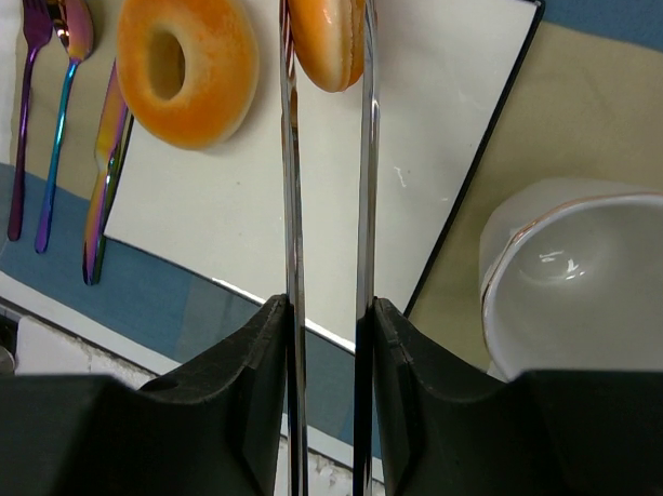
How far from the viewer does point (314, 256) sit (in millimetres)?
272

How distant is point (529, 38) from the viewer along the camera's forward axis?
0.20 m

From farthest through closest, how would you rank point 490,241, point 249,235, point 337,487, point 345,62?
point 337,487 → point 249,235 → point 490,241 → point 345,62

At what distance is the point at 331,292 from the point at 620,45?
7.97 inches

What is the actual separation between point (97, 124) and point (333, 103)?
0.18m

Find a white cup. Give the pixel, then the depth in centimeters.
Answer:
(593, 281), 23.7 centimeters

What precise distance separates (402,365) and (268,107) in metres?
0.21

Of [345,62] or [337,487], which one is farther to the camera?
[337,487]

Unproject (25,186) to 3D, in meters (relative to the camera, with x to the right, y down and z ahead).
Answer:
(-0.245, -0.049, 0.336)

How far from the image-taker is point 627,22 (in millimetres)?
204

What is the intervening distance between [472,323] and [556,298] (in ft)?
0.16

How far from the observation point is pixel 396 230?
0.25m

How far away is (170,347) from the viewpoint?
1.092 ft

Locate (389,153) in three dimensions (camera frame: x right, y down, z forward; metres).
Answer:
(0.033, -0.054, 0.243)

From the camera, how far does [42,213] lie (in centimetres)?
33.7

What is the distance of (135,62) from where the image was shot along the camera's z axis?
232 millimetres

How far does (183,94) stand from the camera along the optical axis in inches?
9.10

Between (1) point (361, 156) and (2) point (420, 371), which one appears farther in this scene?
(1) point (361, 156)
